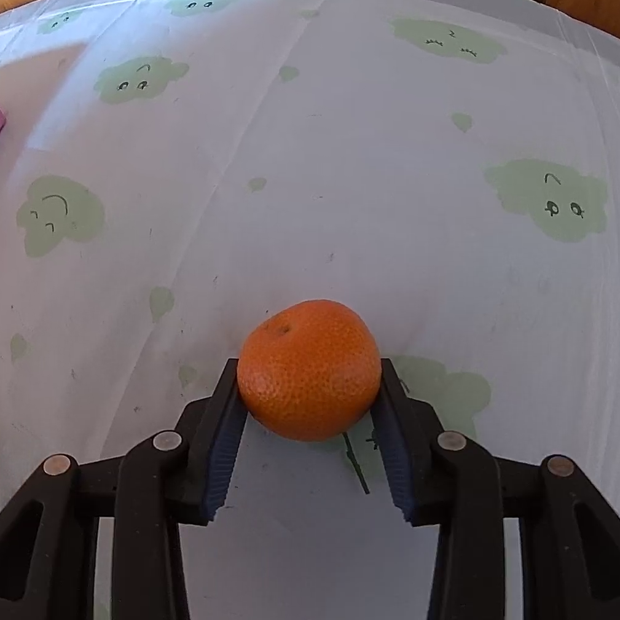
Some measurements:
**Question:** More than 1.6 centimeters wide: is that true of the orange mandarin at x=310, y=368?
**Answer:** yes

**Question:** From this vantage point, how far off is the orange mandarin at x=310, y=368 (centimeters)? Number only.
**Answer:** 9.2

